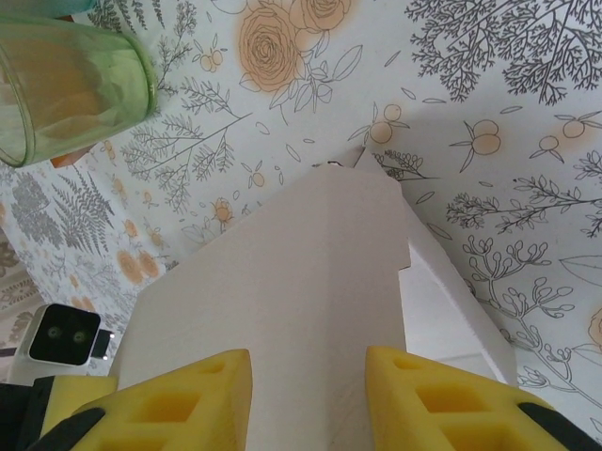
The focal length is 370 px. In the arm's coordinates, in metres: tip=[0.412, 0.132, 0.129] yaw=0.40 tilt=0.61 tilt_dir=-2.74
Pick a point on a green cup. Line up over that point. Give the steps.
Green cup: at (78, 84)
Spot straight below the gripper: (334, 334)
Error right in the picture: about -0.191 m
Error up in the picture: about 0.059 m
Picture right, in the arm's axes = (cos(yaw), sin(yaw)) = (cos(0.40), sin(0.40)) = (0.921, 0.389)
Picture up, in the arm's axes = (-sin(yaw), cos(yaw)) = (-0.389, 0.921)
Move = error right * picture right + error up * picture up = -0.191 * (0.921, 0.389) + 0.059 * (-0.389, 0.921) = (-0.199, -0.020) m
Goal = tip + move = (0.412, 0.132) + (-0.199, -0.020) = (0.213, 0.112) m
Distance to move = sqrt((-0.199)^2 + (-0.020)^2) = 0.200 m
Lined up already (within 0.02 m)? 0.200 >= 0.02, so no
